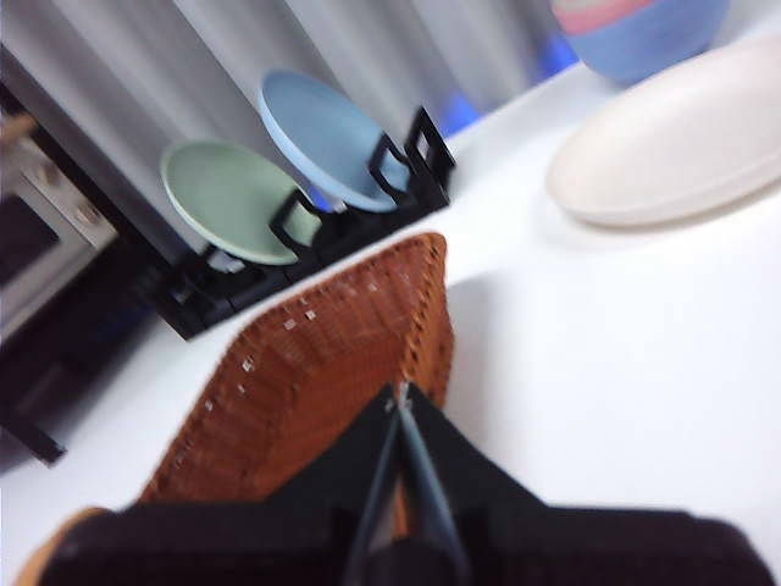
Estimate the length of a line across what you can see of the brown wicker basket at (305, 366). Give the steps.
Physical span ≈ 19.9 cm
Opposite edges: (163, 456), (446, 309)
Span in the image = sqrt((446 - 163)^2 + (456 - 309)^2) = 319 px
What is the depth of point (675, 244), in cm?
33.1
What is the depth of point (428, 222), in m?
0.584
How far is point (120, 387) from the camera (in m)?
0.748
